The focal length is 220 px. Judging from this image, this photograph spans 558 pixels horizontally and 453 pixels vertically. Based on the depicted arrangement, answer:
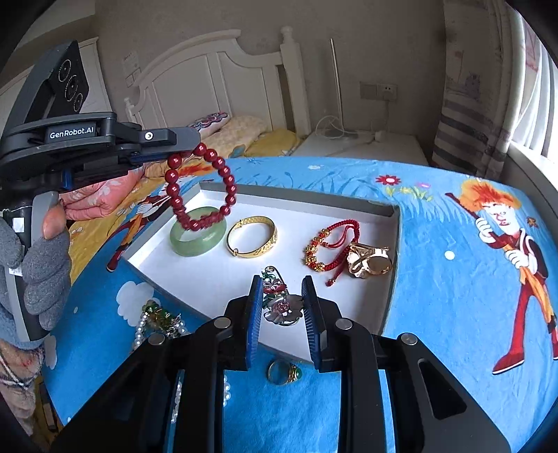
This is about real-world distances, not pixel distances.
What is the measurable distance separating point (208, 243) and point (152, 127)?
1.689 metres

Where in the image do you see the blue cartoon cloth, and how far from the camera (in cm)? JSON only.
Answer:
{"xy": [436, 279], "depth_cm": 16.3}

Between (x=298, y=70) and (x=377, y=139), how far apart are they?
1.561 feet

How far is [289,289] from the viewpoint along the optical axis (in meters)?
0.188

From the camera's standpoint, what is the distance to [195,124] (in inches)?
34.67

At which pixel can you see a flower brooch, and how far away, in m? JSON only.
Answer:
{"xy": [284, 303], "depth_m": 0.124}

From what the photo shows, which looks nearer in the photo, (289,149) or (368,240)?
(368,240)

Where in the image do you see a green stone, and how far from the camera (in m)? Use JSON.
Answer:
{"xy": [283, 371], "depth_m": 0.135}

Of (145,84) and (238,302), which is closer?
(238,302)

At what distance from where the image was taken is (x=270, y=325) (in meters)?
0.166

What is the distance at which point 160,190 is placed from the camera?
41.3 cm

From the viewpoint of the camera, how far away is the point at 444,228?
0.669 feet

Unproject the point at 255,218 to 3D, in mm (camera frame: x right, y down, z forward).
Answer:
(-31, -15, 260)

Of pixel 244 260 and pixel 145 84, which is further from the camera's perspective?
pixel 145 84

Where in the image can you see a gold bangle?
[272,237]

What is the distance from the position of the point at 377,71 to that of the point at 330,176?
31.37 inches

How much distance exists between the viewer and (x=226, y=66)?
87.3cm

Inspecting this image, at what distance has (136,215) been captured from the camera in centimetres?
35.5

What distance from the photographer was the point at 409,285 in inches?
6.55

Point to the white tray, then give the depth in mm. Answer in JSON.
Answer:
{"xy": [296, 199], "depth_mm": 258}

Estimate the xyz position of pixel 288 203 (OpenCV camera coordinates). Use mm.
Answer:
(10, -33, 266)

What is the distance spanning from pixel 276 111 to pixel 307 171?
0.821 m

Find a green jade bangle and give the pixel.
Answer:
(209, 244)
